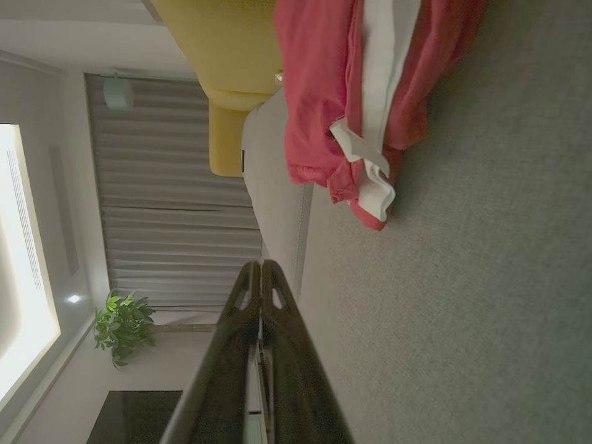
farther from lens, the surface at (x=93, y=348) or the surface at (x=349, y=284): The surface at (x=93, y=348).
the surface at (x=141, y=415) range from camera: 2.42 metres.
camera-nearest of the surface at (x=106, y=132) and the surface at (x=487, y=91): The surface at (x=487, y=91).
